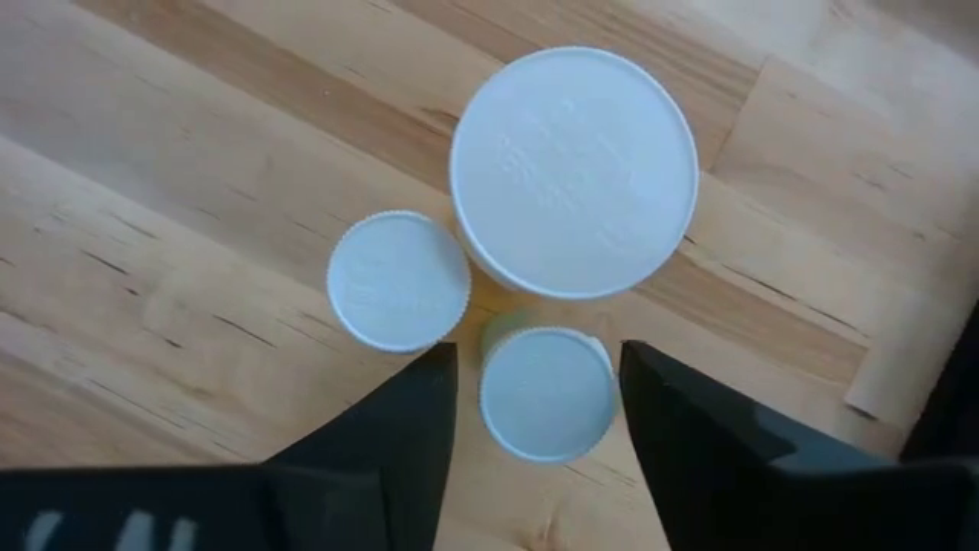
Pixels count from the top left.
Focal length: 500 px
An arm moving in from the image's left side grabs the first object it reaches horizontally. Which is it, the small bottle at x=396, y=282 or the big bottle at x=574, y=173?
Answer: The small bottle.
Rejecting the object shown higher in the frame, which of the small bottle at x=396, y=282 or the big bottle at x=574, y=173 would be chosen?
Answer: The small bottle.
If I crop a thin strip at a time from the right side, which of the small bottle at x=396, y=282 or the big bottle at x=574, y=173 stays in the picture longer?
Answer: The small bottle.
